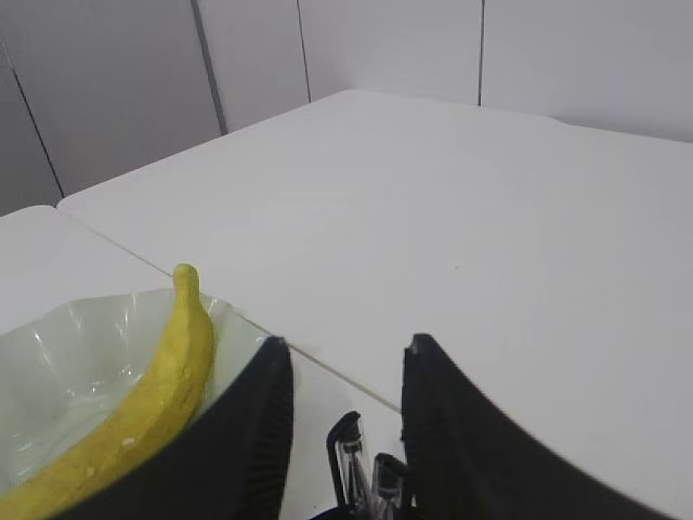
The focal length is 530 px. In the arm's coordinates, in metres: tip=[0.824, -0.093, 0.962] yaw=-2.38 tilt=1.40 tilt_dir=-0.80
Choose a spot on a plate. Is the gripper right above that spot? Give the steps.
Plate: at (55, 379)
Where the gripper would land: below the picture
Offset right in the picture ≈ -0.209 m
Offset up in the picture ≈ 0.173 m
Picture right, in the arm's axes = (cos(yaw), sin(yaw)) = (cos(-2.38), sin(-2.38)) = (-0.724, -0.690)
Picture up, in the arm's axes = (-sin(yaw), cos(yaw)) = (0.690, -0.724)
Move = offset right × picture right + offset up × picture up = -0.209 × (-0.724, -0.690) + 0.173 × (0.690, -0.724) = (0.271, 0.019) m
Target = tip + move = (0.824, -0.093) + (0.271, 0.019) = (1.095, -0.074) m
Distance to move = √(0.271² + 0.019²) = 0.272 m
Lined up (within 0.02 m)? 0.272 ≥ 0.02, so no
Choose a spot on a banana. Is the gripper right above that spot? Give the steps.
Banana: at (142, 405)
Where the gripper would land: below the picture
Offset right in the picture ≈ -0.132 m
Offset up in the picture ≈ 0.133 m
Picture right, in the arm's axes = (cos(yaw), sin(yaw)) = (cos(-2.38), sin(-2.38)) = (-0.724, -0.690)
Picture up, in the arm's axes = (-sin(yaw), cos(yaw)) = (0.690, -0.724)
Move = offset right × picture right + offset up × picture up = -0.132 × (-0.724, -0.690) + 0.133 × (0.690, -0.724) = (0.187, -0.005) m
Target = tip + move = (0.824, -0.093) + (0.187, -0.005) = (1.011, -0.098) m
Distance to move = √(0.187² + (-0.005)²) = 0.187 m
Lined up (within 0.02 m)? 0.187 ≥ 0.02, so no
